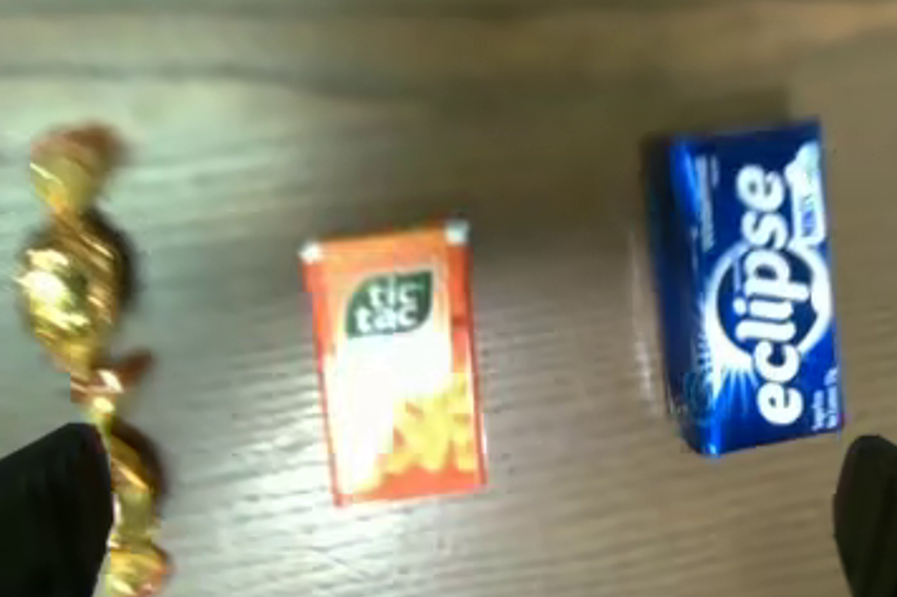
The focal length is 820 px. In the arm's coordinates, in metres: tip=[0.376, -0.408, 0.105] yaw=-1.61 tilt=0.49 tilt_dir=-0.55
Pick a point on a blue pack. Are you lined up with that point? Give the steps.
Blue pack: pixel (734, 182)
Where the gripper would land: (383, 327)
Offset right in the image: about 0.077 m
Offset up in the image: about 0.033 m
Image right, in the arm's axes = (cos(yaw), sin(yaw)) = (cos(-1.61), sin(-1.61)) = (-0.039, -0.999)
Image up, in the arm's axes = (-sin(yaw), cos(yaw)) = (0.999, -0.039)
Move = offset right * image right + offset up * image up = 0.077 * (-0.039, -0.999) + 0.033 * (0.999, -0.039) = (0.030, -0.078) m
Goal = tip + move = (0.376, -0.408) + (0.030, -0.078) = (0.406, -0.486) m
Distance to move = sqrt(0.030^2 + (-0.078)^2) = 0.084 m
Lined up (within 0.02 m)? 0.084 >= 0.02, so no
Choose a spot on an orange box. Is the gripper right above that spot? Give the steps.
Orange box: pixel (386, 280)
Where the gripper would land: (383, 327)
Offset right in the image: about 0.001 m
Offset up in the image: about 0.011 m
Image right, in the arm's axes = (cos(yaw), sin(yaw)) = (cos(-1.61), sin(-1.61)) = (-0.039, -0.999)
Image up, in the arm's axes = (-sin(yaw), cos(yaw)) = (0.999, -0.039)
Move = offset right * image right + offset up * image up = 0.001 * (-0.039, -0.999) + 0.011 * (0.999, -0.039) = (0.011, -0.001) m
Goal = tip + move = (0.376, -0.408) + (0.011, -0.001) = (0.387, -0.409) m
Distance to move = sqrt(0.011^2 + (-0.001)^2) = 0.011 m
Lined up (within 0.02 m)? 0.011 < 0.02, so yes
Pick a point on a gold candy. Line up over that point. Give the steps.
Gold candy: pixel (74, 260)
Where the gripper would land: (383, 327)
Offset right in the image: about -0.067 m
Offset up in the image: about 0.015 m
Image right, in the arm's axes = (cos(yaw), sin(yaw)) = (cos(-1.61), sin(-1.61)) = (-0.039, -0.999)
Image up, in the arm's axes = (-sin(yaw), cos(yaw)) = (0.999, -0.039)
Move = offset right * image right + offset up * image up = -0.067 * (-0.039, -0.999) + 0.015 * (0.999, -0.039) = (0.018, 0.066) m
Goal = tip + move = (0.376, -0.408) + (0.018, 0.066) = (0.394, -0.342) m
Distance to move = sqrt(0.018^2 + 0.066^2) = 0.068 m
Lined up already (within 0.02 m)? 0.068 >= 0.02, so no
